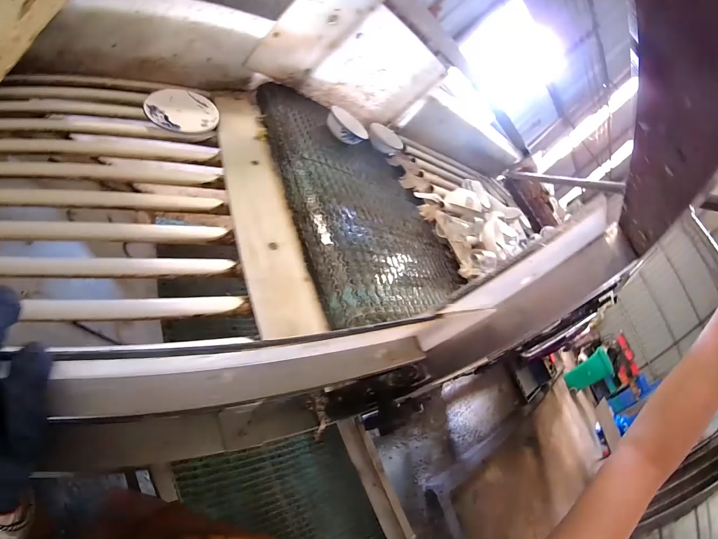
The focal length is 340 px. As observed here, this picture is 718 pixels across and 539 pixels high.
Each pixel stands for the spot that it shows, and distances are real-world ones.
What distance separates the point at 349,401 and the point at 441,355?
0.165m

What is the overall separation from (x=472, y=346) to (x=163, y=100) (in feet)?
2.314

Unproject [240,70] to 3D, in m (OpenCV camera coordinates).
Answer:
(-0.266, -0.445, 0.631)

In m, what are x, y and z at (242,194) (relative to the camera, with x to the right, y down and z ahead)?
(-0.183, -0.117, 0.504)

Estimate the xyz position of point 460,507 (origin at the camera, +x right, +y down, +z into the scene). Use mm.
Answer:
(750, 1752, 1963)

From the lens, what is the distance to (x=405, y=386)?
43.7 cm

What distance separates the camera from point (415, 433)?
2161 millimetres

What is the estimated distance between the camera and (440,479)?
2.004 metres

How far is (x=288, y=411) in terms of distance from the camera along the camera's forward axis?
43.7 centimetres

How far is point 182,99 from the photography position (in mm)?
545

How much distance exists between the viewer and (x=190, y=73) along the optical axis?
58.9 cm

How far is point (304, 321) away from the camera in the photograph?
43.2 centimetres

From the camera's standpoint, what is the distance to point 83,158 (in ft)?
1.332

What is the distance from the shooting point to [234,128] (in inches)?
23.11
